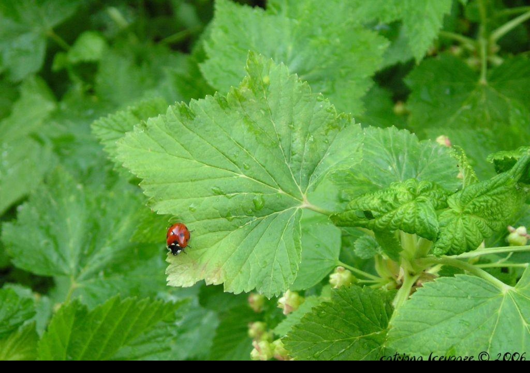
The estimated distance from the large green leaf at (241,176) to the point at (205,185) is 8 mm.
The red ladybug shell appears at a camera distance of 158 mm.
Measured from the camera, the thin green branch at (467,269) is 160 mm away.
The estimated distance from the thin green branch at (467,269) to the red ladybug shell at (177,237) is 62 mm.
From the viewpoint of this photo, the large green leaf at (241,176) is 162 mm away.
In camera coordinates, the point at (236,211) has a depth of 160 mm.
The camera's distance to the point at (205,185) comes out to 161 mm.
